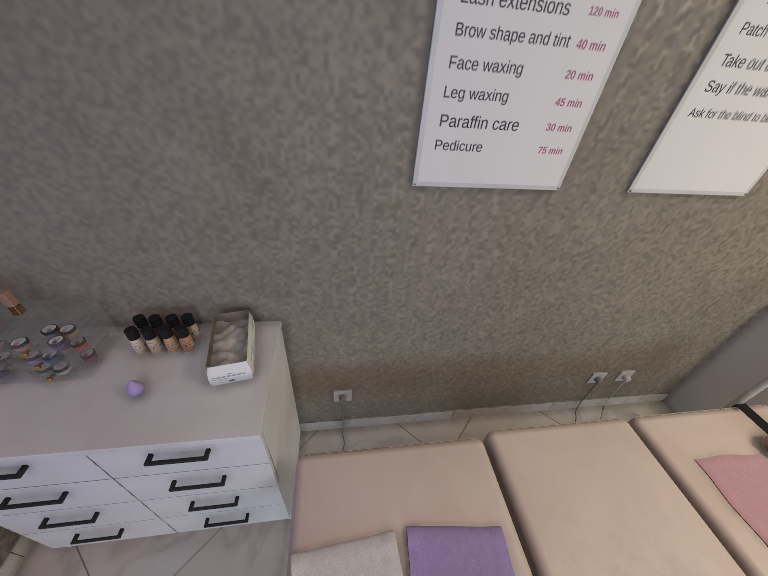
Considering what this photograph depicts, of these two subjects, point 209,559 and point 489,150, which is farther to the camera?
point 209,559

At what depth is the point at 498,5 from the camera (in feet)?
2.051

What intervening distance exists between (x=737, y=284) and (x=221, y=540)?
2.400 metres

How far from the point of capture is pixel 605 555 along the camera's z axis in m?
0.801

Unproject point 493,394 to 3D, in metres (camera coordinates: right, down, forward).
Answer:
(0.582, 0.566, 1.621)

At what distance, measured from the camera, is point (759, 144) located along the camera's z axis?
35.24 inches

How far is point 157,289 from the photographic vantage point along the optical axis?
956mm

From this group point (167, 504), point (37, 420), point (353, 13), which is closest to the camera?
point (353, 13)

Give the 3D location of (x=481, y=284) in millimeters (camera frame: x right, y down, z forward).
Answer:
(357, -13, 1118)

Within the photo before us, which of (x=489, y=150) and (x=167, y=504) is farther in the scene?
(x=167, y=504)

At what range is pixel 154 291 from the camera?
959 millimetres

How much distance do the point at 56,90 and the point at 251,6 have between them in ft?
1.455

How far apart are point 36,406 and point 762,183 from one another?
224.7 centimetres

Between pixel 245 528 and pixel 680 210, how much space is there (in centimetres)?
202.1

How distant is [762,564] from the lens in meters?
0.811

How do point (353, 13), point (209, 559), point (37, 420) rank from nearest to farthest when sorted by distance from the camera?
1. point (353, 13)
2. point (37, 420)
3. point (209, 559)

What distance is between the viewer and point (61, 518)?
0.964 m

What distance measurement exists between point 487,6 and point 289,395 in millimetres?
1352

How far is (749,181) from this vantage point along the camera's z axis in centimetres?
97.1

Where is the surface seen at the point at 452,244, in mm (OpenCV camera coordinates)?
(223, -141, 992)

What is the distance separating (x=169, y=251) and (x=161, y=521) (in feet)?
3.185

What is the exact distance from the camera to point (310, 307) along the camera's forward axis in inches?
42.60

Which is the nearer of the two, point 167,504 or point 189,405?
point 189,405
